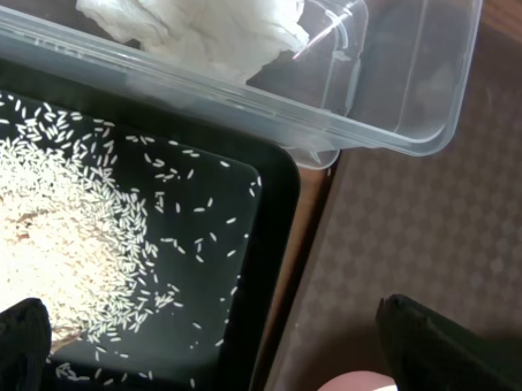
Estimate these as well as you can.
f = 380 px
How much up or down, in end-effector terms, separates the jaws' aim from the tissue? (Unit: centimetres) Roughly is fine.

6 cm up

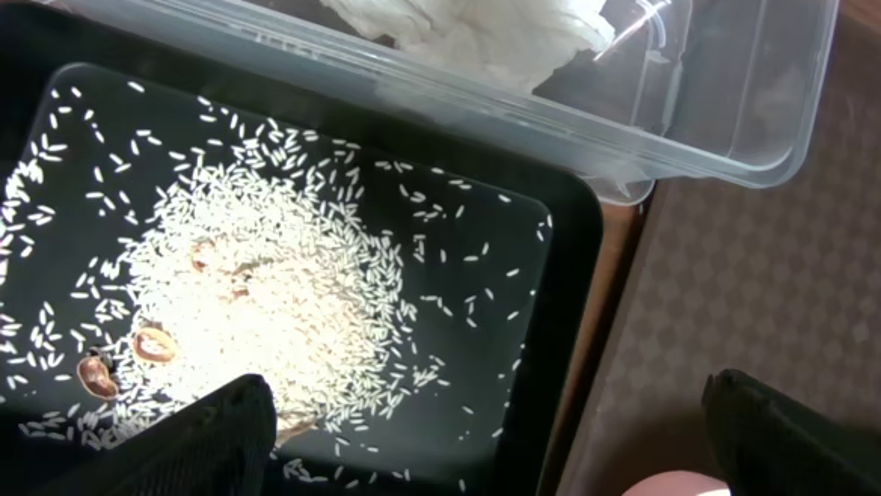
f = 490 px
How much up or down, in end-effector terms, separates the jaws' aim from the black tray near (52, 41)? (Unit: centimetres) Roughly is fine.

5 cm up

